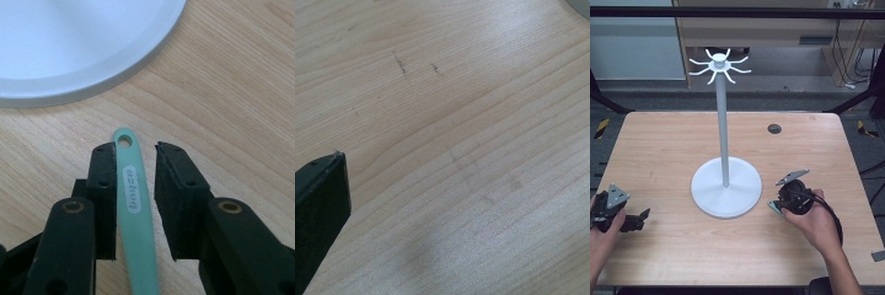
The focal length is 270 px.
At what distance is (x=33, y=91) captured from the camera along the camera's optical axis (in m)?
0.143

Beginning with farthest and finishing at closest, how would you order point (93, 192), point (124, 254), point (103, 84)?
1. point (103, 84)
2. point (124, 254)
3. point (93, 192)

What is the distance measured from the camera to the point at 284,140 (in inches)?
6.60

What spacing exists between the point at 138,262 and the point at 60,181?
0.058m

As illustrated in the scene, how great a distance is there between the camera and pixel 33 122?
0.489ft

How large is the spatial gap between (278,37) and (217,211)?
0.533 ft

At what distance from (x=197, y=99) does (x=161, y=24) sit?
0.170 ft

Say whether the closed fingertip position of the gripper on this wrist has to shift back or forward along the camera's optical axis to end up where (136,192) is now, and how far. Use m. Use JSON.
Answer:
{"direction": "forward", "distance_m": 0.026}

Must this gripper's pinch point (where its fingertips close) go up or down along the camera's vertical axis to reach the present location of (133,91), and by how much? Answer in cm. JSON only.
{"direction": "up", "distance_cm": 4.0}

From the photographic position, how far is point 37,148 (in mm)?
145

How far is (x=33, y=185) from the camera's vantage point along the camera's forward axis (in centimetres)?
13.9

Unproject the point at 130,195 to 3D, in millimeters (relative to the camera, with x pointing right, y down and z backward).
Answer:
(-9, 25, -138)

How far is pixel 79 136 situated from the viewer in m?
0.151

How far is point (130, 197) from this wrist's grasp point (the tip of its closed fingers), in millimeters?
32

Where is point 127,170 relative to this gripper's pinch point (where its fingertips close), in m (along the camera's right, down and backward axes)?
(-0.006, 0.006, -0.030)

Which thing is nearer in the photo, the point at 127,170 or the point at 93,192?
the point at 93,192

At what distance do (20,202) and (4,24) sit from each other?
0.108m

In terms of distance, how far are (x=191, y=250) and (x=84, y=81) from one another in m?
0.108

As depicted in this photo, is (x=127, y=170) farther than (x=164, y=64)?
No

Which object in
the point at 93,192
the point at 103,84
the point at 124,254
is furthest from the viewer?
the point at 103,84

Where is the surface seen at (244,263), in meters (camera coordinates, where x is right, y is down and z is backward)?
(0.018, 0.023, -0.054)

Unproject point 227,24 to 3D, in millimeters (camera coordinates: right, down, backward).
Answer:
(53, -83, -186)

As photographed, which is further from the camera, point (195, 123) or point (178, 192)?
point (195, 123)

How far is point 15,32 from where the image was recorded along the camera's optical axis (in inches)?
5.99

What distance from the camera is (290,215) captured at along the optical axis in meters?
0.156

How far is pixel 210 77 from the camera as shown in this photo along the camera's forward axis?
173 mm

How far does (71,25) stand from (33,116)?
0.199 feet
